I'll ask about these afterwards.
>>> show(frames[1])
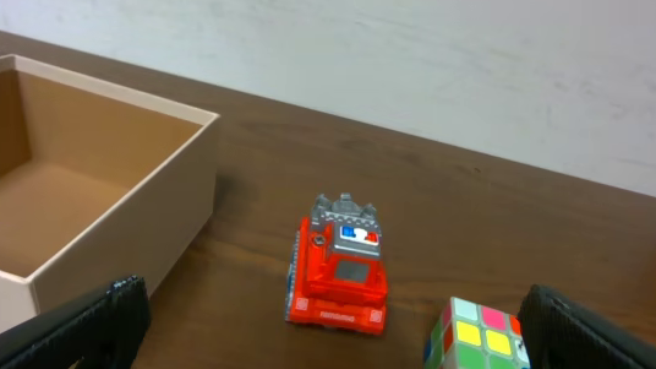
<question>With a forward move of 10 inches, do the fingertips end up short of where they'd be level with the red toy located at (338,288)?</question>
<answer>No.</answer>
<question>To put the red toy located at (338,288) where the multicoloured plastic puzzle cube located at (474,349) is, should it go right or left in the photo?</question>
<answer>Right.</answer>
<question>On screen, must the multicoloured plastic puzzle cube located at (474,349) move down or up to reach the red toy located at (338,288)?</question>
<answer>Up.</answer>
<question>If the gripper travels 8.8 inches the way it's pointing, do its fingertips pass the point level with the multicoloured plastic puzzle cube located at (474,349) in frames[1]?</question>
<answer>Yes.</answer>
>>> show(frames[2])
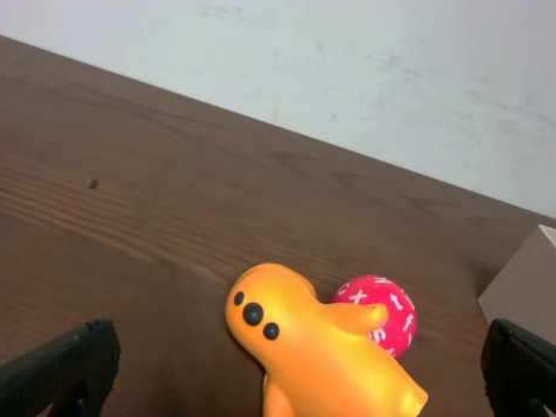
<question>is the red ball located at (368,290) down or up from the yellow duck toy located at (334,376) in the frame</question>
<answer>Up.</answer>
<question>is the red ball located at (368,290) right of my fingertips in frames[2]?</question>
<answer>Yes.</answer>
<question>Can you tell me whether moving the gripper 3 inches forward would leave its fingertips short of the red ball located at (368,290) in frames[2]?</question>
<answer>Yes.</answer>
